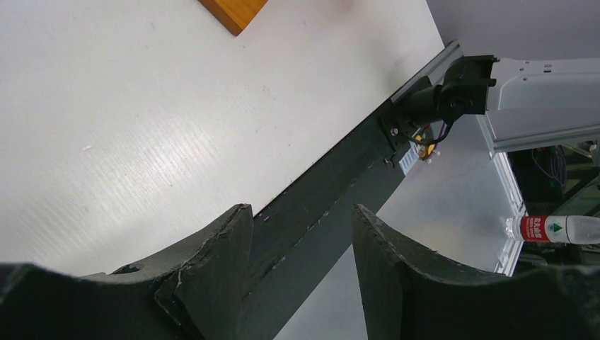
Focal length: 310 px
Q: The surface at (262, 216) or the surface at (397, 97): which one is farther away from the camera? Reply in plain English.
A: Of the surface at (262, 216) and the surface at (397, 97), the one with the larger depth is the surface at (397, 97).
Q: What's the length of the vector from the surface at (315, 125) to the surface at (180, 105)? Reply in plain English.
A: A straight line from the surface at (315, 125) to the surface at (180, 105) would be 18.2 cm long.
Q: How far from the camera would you say the surface at (274, 316) is? Reply in plain English.
A: Relative to the camera, the surface at (274, 316) sits at a depth of 36.2 cm.
Q: Range to the surface at (168, 49)? Reply in plain English.
A: The surface at (168, 49) is at a depth of 31.8 cm.
